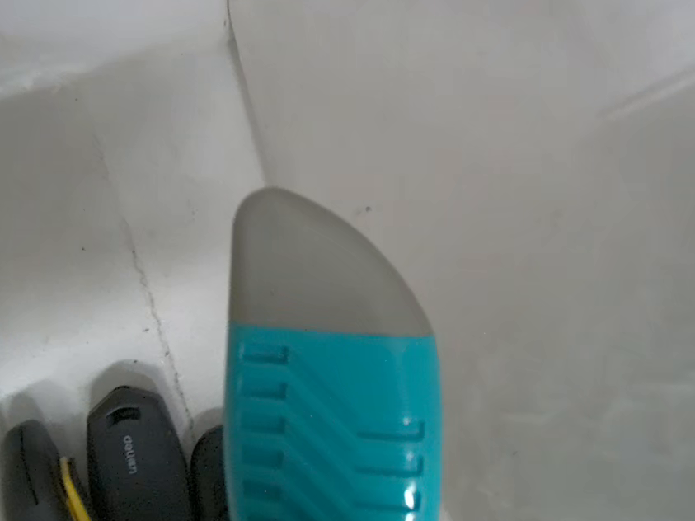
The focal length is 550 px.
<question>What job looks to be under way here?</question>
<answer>It looks like handheld tools are being picked up from or placed into a pale container.</answer>
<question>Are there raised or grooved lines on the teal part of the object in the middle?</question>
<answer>Yes, there are.</answer>
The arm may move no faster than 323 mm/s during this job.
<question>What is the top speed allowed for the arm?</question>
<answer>323 mm/s</answer>
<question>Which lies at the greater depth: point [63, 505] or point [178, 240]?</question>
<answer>point [178, 240]</answer>
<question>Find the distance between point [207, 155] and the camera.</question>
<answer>23.1 centimeters</answer>
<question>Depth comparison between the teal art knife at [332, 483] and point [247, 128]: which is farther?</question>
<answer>point [247, 128]</answer>
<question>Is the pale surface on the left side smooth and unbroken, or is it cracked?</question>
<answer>It is cracked, with a thin jagged line running down it.</answer>
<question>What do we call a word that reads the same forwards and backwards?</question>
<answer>A word that reads the same both ways is called a palindrome.</answer>
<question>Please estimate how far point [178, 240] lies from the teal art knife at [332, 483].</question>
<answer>16.2 centimeters</answer>
